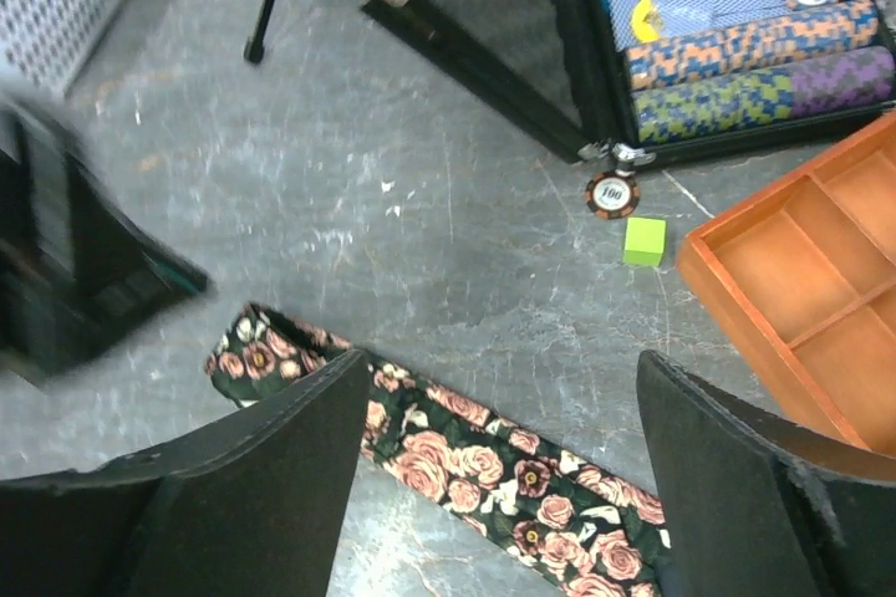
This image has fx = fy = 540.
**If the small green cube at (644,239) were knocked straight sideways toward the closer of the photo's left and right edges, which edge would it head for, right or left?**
right

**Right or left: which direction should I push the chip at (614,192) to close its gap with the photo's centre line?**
left

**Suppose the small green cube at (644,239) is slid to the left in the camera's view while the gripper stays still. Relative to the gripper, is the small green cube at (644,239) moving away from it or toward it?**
toward it

